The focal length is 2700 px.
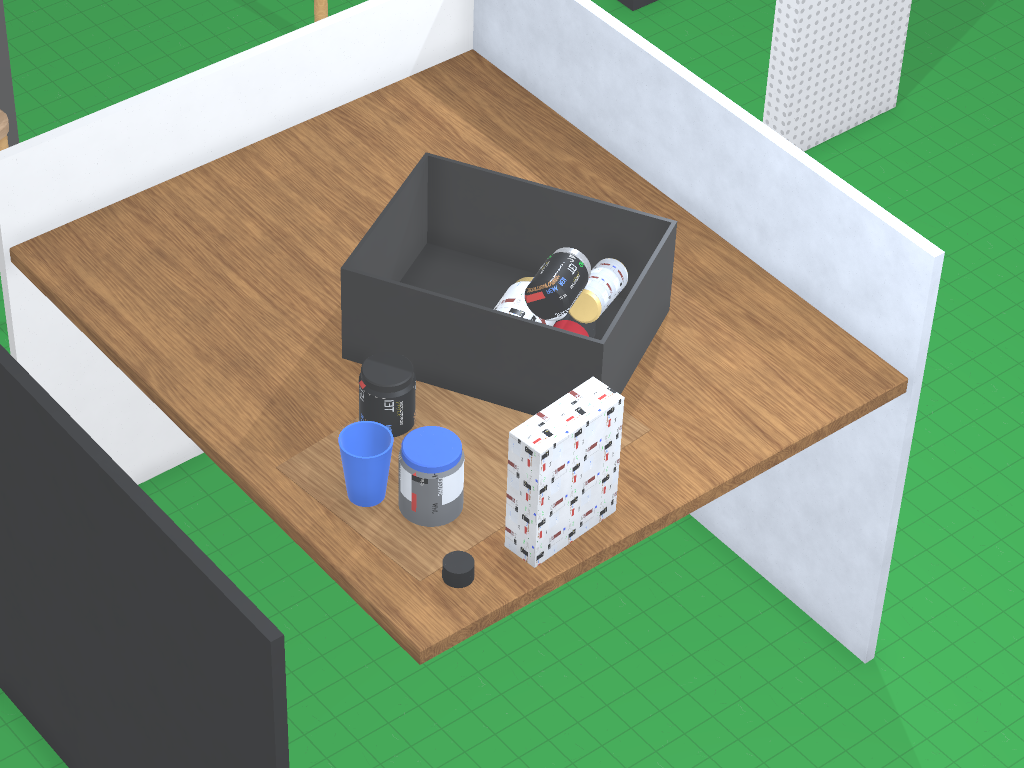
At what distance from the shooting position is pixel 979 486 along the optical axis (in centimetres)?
466.7

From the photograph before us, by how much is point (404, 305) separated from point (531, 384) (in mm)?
212

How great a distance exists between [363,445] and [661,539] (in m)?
0.96

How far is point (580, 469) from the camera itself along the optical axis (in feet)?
11.80

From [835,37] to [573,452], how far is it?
1902 mm

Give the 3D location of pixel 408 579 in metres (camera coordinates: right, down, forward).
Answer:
(-0.139, 0.262, 3.619)

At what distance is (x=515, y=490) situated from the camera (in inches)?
141.13

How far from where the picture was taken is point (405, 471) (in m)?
3.64

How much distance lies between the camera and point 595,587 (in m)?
4.46

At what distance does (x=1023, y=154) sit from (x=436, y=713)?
188.1 centimetres

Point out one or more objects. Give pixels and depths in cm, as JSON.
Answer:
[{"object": "can", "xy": [600, 290], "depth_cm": 389.4}]

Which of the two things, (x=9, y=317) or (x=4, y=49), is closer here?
(x=9, y=317)

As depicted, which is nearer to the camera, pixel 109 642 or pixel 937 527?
pixel 109 642

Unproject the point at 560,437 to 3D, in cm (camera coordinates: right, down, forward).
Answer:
(6.3, 7.0, 352.4)

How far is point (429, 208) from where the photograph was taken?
4.10 metres

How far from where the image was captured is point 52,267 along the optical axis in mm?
4085

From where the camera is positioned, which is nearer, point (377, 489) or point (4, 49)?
point (377, 489)

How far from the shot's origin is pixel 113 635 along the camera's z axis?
3.73 m
